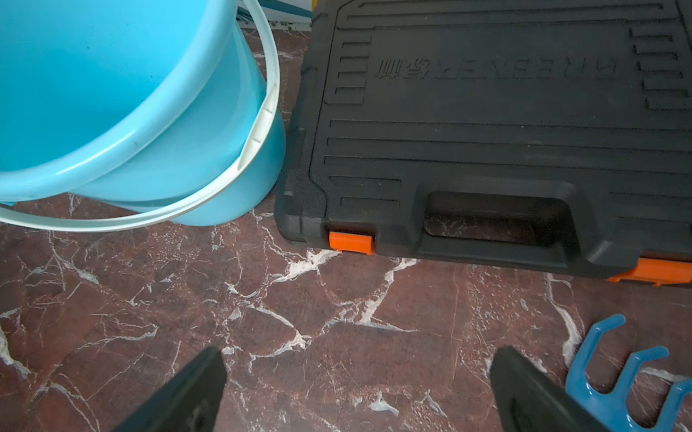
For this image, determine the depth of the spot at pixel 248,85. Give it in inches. 8.9 in
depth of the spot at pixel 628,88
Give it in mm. 214 mm
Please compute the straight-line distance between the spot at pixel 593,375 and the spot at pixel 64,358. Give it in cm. 51.8 cm
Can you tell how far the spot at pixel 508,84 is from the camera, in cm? 23.3 cm
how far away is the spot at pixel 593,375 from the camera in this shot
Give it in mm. 233 mm
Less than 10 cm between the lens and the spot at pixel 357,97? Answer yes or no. No
